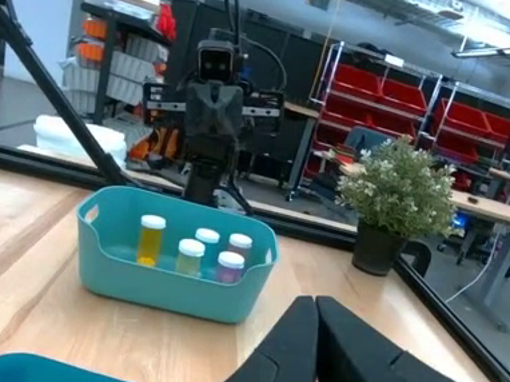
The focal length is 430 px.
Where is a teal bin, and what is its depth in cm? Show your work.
Position in the image: (118, 278)
Opposite edges: (79, 232), (268, 276)
Span in pixels = sqrt((268 - 79)^2 + (276 - 232)^2) = 194 px
Physical span: about 18.0 cm
Distance from the camera = focal length * physical span / span in pixels = 430 * 18.0 / 194 = 39.9 cm
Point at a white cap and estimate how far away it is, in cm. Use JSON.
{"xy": [154, 222], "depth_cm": 47.8}
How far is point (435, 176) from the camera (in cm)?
63.6
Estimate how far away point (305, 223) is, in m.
0.818
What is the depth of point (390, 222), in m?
0.649
